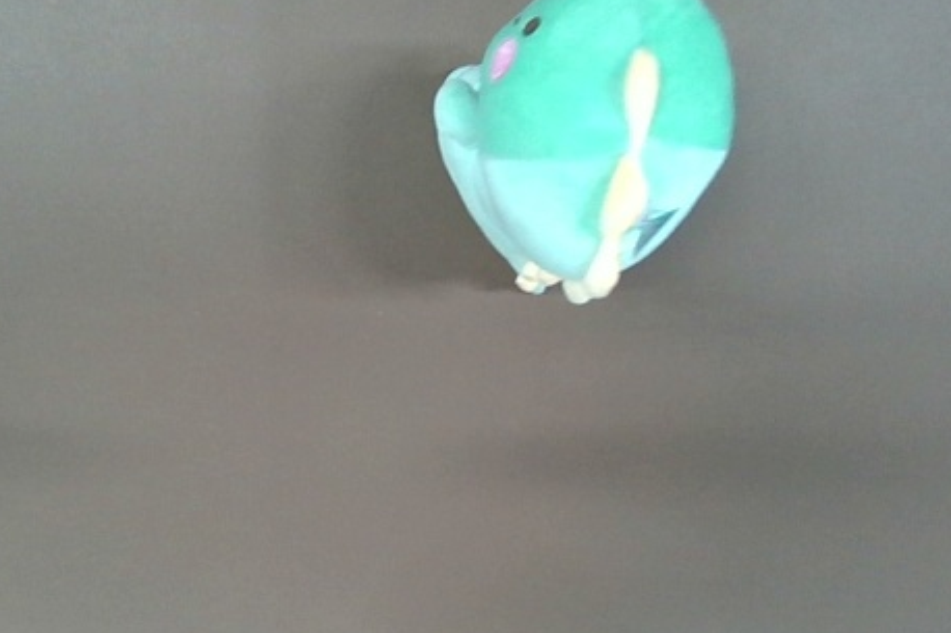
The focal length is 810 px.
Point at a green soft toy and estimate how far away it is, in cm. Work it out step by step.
Pixel: (586, 135)
Endpoints: (507, 27), (680, 222)
Size in the image = sqrt((680 - 507)^2 + (222 - 27)^2) = 261 px
True size ≈ 10.6 cm
Depth = focal length * true size / size in the image = 810 * 10.6 / 261 = 32.9 cm
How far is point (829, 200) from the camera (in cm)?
48.2
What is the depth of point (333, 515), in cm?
56.1
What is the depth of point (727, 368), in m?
0.520
